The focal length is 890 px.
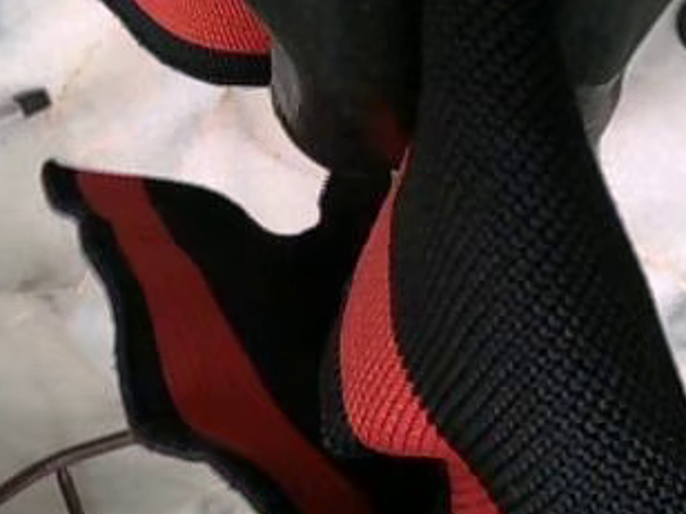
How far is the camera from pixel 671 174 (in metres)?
0.845

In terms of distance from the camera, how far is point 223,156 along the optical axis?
0.969m

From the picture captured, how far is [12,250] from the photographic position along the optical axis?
1091mm

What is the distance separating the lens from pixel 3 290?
1.128m

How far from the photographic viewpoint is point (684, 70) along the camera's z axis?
79.2 cm

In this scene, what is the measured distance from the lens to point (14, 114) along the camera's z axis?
3.129 feet

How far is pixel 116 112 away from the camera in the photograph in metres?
0.968

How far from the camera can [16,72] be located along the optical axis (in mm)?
971

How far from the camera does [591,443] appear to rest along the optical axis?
6.1cm
